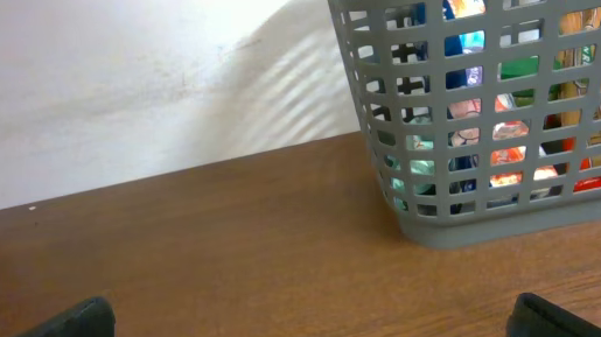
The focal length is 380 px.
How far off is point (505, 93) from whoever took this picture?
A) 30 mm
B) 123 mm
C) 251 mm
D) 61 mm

C

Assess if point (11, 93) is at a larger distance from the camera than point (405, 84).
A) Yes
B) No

A

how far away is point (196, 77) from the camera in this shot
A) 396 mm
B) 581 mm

B

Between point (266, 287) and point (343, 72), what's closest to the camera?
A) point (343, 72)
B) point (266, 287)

B

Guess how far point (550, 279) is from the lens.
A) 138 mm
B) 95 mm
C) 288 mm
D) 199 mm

C

